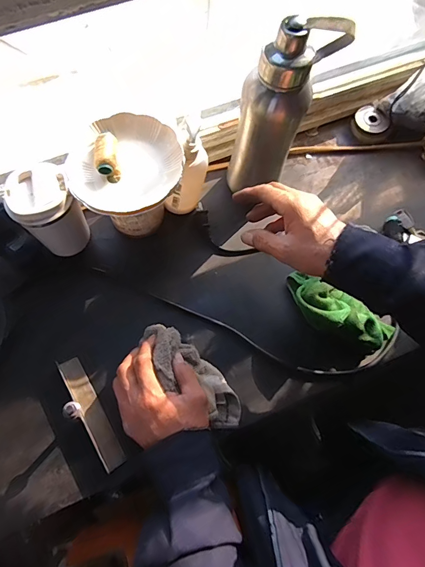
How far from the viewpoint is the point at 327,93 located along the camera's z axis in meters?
0.595

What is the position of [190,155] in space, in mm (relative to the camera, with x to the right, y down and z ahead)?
(-29, -165, 465)

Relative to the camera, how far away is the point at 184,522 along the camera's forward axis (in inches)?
14.18

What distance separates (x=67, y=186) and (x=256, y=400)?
14.04 inches

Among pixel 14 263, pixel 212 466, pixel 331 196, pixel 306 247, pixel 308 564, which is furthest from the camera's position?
pixel 331 196

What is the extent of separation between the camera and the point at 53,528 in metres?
0.812

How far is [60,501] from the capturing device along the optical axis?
436mm

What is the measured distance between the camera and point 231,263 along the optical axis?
55.6 cm

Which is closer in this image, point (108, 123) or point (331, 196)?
point (108, 123)

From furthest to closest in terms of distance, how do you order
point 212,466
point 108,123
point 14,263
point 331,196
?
1. point 331,196
2. point 14,263
3. point 108,123
4. point 212,466

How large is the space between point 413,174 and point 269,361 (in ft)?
1.295

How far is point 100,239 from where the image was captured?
0.552m

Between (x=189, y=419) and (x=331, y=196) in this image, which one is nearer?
(x=189, y=419)

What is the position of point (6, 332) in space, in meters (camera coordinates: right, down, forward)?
(-0.273, 0.065, 0.479)

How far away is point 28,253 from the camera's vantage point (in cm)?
51.2

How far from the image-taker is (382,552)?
0.301 meters

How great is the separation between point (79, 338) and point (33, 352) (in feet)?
0.198

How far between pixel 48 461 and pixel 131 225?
312 millimetres

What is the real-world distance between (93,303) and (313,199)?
12.84 inches

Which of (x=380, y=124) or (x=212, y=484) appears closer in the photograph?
(x=212, y=484)

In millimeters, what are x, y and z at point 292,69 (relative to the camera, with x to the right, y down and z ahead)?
(82, -221, 375)

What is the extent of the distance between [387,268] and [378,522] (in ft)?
0.705

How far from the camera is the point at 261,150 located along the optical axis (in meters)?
0.479
